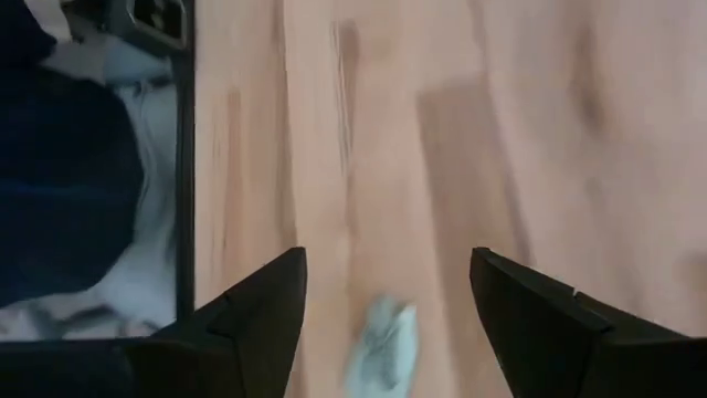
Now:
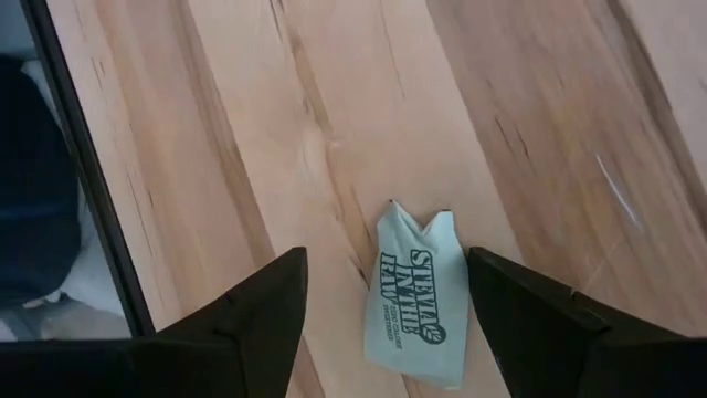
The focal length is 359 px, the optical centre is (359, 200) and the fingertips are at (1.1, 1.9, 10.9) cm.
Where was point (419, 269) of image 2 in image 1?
[388, 338]
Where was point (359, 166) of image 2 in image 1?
[370, 267]
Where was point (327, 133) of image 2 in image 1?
[356, 240]
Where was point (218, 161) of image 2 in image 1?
[280, 238]
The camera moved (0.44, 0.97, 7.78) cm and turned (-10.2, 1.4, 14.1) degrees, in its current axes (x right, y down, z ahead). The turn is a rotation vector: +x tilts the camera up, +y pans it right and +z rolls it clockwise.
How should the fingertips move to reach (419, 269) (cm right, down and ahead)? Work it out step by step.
Match in image 1: (388, 338)
Lens distortion: small
With the camera's turn undone = (388, 338) rotated by (10.2, -1.4, -14.1) degrees = (402, 260)
Shift in x = 402 - 419 = -17 px
Pixels from centre = 402 - 359 = 43 px
Depth = (focal length * move right - pixels from centre * move ahead) / shift = (359 * 0.44 - 43 * 7.78) / (-17) = (157.96 - 334.54) / (-17) = -176.58 / (-17) = 10.4 cm
Right of the camera = (x - centre x) * depth / focal length = (419 - 359) * 10.4 / 359 = 1.7 cm
Down from the camera = (y - centre y) * depth / focal length = (269 - 200) * 10.4 / 359 = 2.0 cm
From the fingertips = (right, down, depth) - fingertips = (1.7, 2.0, 10.4) - (1.1, 1.9, 10.9) = (0.6, 0.1, -0.5) cm
Is that point where the fingertips would close? yes
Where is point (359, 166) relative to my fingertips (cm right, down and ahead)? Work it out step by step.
Match in image 1: (370, 267)
Lens distortion: small
With the camera's turn undone = (370, 267) rotated by (10.2, -1.4, -14.1) degrees = (369, 199)
Shift in y = 199 - 166 = 33 px
Pixels from centre = 199 - 200 = -1 px
Depth = (focal length * move down - pixels from centre * move ahead) / shift = (359 * 0.97 - (-1) * 7.78) / 33 = (348.23 - (-7.78)) / 33 = 356.01 / 33 = 10.8 cm
Right of the camera = (x - centre x) * depth / focal length = (359 - 359) * 10.8 / 359 = 0.0 cm
Down from the camera = (y - centre y) * depth / focal length = (166 - 200) * 10.8 / 359 = -1.0 cm
From the fingertips = (right, down, depth) - fingertips = (0.0, -1.0, 10.8) - (1.1, 1.9, 10.9) = (-1.1, -2.9, -0.1) cm
Is that point where the fingertips would close? no
